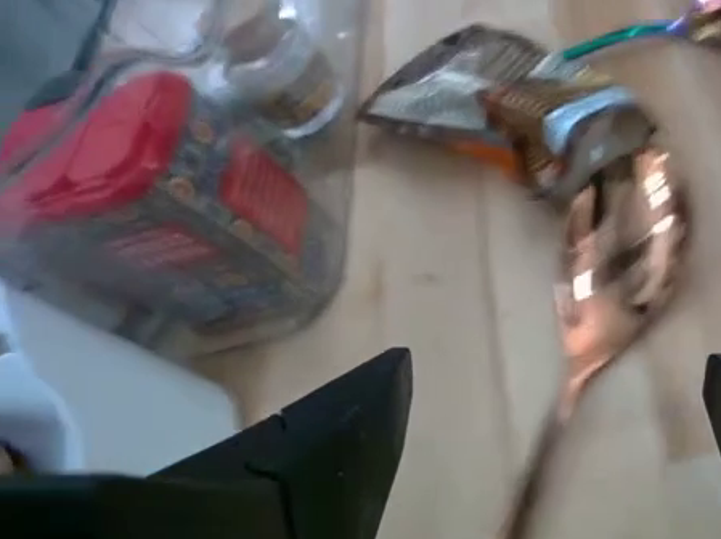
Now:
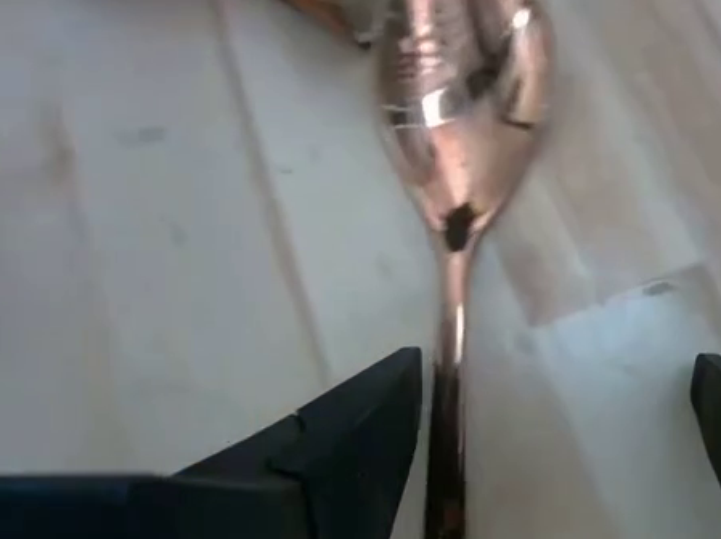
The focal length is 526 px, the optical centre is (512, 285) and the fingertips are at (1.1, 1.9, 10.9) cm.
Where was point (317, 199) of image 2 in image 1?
[524, 336]
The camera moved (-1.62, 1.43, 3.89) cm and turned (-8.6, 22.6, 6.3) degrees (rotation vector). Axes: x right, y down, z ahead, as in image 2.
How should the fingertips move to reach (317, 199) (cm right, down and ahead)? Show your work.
In image 1: (524, 336)
Lens distortion: small
Without the rotation = (524, 336) rotated by (8.6, -22.6, -6.3) degrees = (309, 267)
Shift in y = 267 - 199 = 68 px
Pixels from centre = 267 - 285 = -18 px
Depth = (focal length * move down - pixels from centre * move ahead) / shift = (526 * 1.43 - (-18) * 3.89) / 68 = (752.18 - (-70.02)) / 68 = 822.2 / 68 = 12.1 cm
Right of the camera = (x - centre x) * depth / focal length = (317 - 512) * 12.1 / 526 = -4.5 cm
Down from the camera = (y - centre y) * depth / focal length = (199 - 285) * 12.1 / 526 = -2.0 cm
Offset = (right, down, depth) - fingertips = (-4.5, -2.0, 12.1) - (1.1, 1.9, 10.9) = (-5.6, -3.9, 1.2) cm
Between the fingers? no
